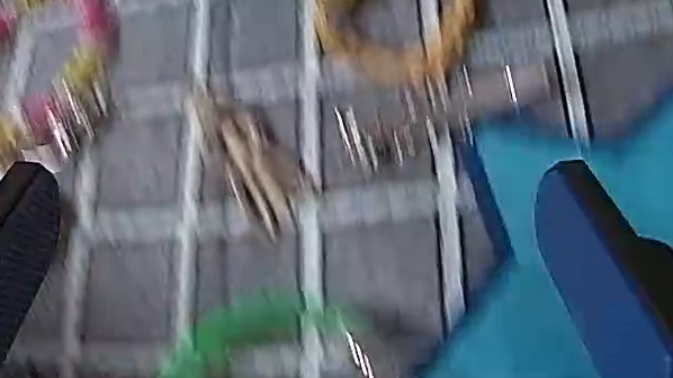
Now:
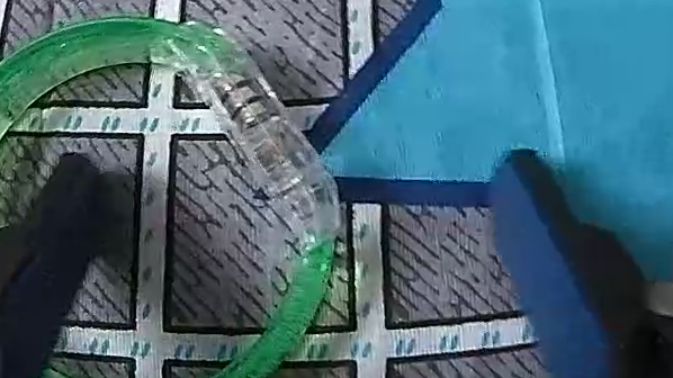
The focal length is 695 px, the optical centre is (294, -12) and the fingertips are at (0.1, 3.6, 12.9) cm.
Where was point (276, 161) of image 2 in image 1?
out of view
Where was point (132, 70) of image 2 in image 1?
[288, 334]
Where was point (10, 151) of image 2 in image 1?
out of view
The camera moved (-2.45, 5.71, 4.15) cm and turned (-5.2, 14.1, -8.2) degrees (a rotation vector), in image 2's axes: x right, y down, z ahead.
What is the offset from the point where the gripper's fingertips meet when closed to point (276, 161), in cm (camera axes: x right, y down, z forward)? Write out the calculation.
Same point in image 1: out of view, so can't triangulate
Depth by eye ≈ 12.0 cm
Right of the camera = (x - centre x) × depth / focal length = (276 - 294) × 12.0 / 695 = -0.3 cm
Down from the camera = (y - centre y) × depth / focal length = (161 - (-12)) × 12.0 / 695 = 3.0 cm
Offset = (right, down, depth) - fingertips = (-0.3, 3.0, 12.0) - (0.1, 3.6, 12.9) = (-0.4, -0.6, -0.9) cm
Between the fingers? yes
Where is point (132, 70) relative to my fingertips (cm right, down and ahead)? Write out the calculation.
Same point in image 1: (288, 334)
Lens distortion: too large to triangulate
Depth by eye ≈ 13.6 cm
Right of the camera = (x - centre x) × depth / focal length = (132 - 294) × 13.6 / 695 = -3.2 cm
Down from the camera = (y - centre y) × depth / focal length = (70 - (-12)) × 13.6 / 695 = 1.6 cm
Offset = (right, down, depth) - fingertips = (-3.2, 1.6, 13.6) - (0.1, 3.6, 12.9) = (-3.3, -2.0, 0.7) cm
Between the fingers? maybe
